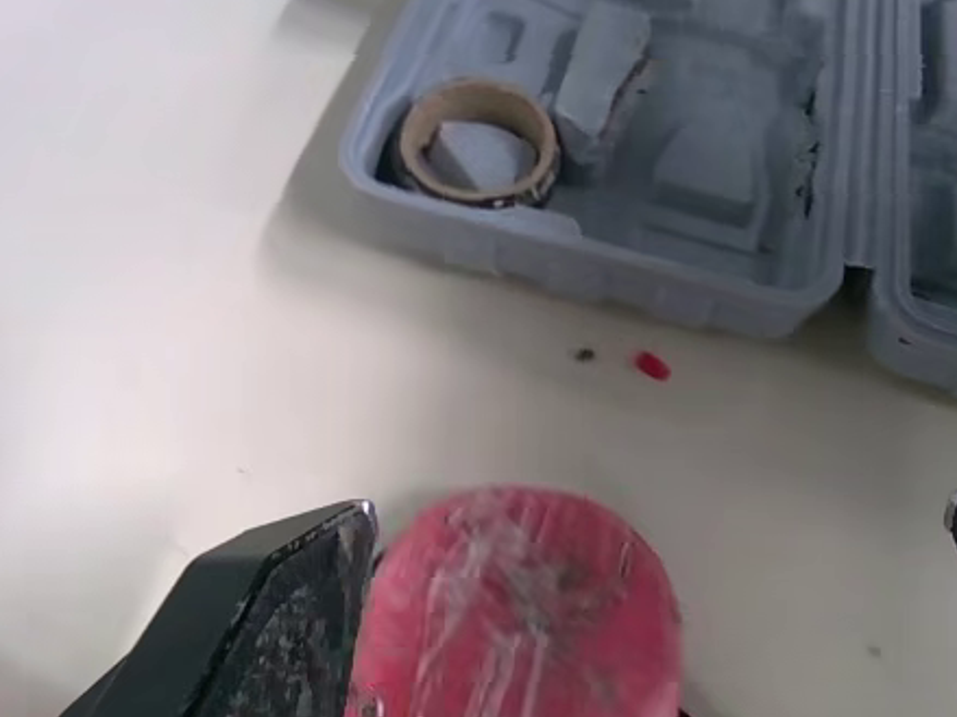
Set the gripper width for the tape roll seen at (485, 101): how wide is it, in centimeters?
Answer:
4 centimeters
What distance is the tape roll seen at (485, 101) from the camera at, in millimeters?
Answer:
209 millimeters
